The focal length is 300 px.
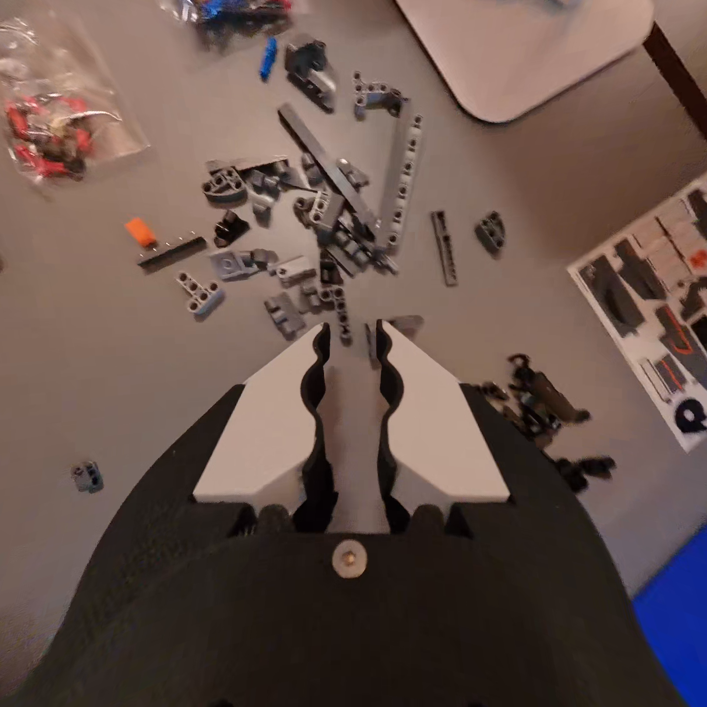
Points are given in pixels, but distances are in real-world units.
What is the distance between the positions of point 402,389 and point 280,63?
0.23 m

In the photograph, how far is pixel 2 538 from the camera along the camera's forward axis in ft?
0.54

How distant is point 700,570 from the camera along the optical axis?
18.4 cm

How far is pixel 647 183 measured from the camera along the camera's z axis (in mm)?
212

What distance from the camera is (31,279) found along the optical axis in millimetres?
172

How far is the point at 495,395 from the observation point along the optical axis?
19.0cm

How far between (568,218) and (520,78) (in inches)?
3.98

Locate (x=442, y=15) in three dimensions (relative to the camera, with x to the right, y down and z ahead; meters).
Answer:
(0.060, -0.227, 0.200)

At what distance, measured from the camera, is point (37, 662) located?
0.535ft

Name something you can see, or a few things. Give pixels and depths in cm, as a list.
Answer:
- printed sticker sheet (658, 317): 20.8 cm
- orange brick (140, 231): 17.2 cm
- dark half-built assembly (535, 398): 19.1 cm

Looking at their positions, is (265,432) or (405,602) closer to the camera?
(405,602)

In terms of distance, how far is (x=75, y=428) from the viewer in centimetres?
17.1

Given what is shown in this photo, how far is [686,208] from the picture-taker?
0.702 ft

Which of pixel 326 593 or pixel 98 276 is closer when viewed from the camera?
pixel 326 593

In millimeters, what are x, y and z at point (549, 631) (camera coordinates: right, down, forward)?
(28, 39, 42)

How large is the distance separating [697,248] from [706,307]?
43 millimetres

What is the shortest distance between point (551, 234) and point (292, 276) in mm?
179

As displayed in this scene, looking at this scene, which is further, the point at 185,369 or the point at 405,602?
the point at 185,369
